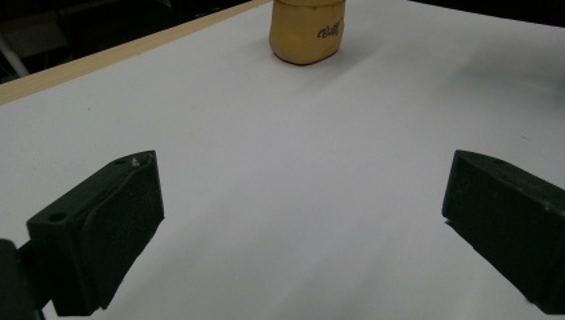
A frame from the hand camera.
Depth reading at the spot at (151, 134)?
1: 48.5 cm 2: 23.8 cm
2

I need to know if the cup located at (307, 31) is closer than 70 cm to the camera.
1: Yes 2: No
1

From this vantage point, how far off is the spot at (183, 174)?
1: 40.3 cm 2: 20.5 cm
2

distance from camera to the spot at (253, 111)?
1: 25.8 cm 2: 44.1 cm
1

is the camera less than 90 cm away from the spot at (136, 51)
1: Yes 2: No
1

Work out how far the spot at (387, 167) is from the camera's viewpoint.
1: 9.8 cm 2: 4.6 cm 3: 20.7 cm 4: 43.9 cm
3

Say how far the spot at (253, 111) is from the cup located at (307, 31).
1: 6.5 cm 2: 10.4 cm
2

